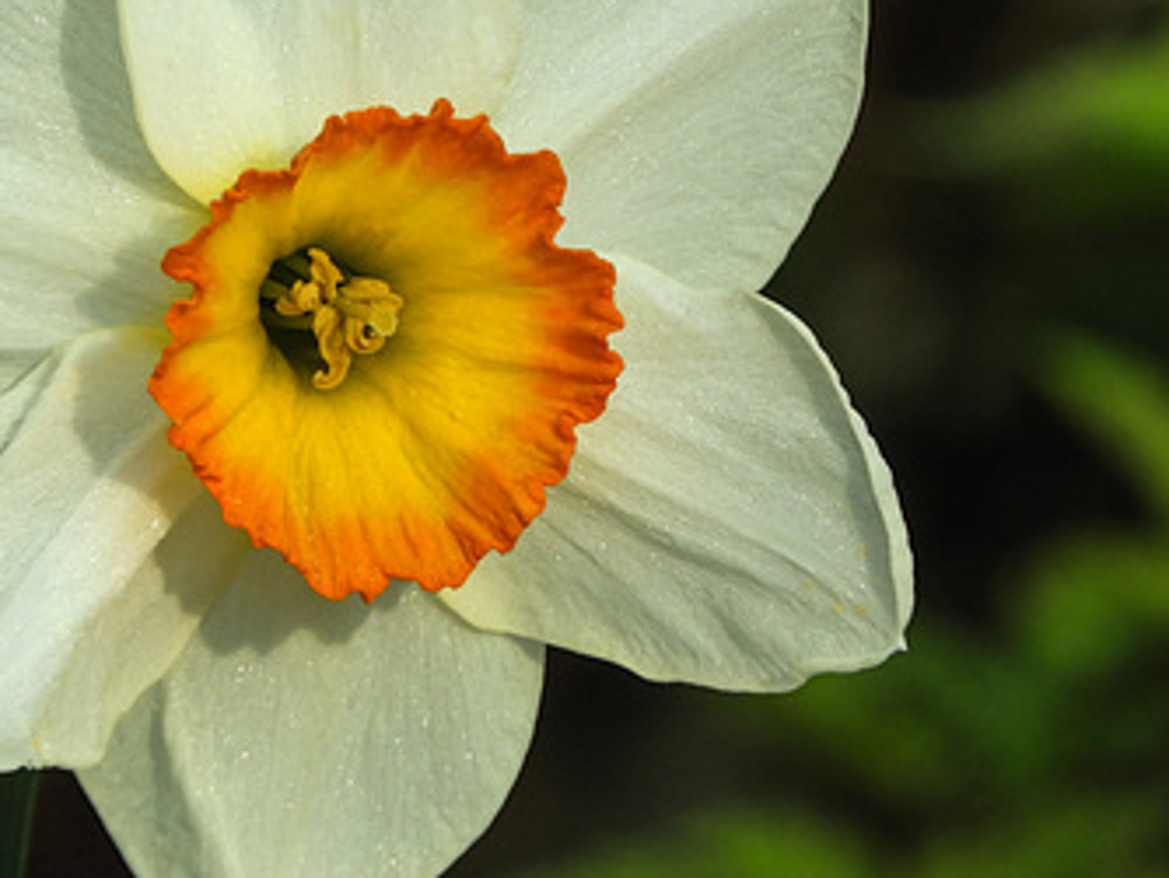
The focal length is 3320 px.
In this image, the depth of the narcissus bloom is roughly 19.3 centimeters.
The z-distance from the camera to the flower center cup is 19.7 centimeters.
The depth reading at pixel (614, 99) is 18.6 centimeters.
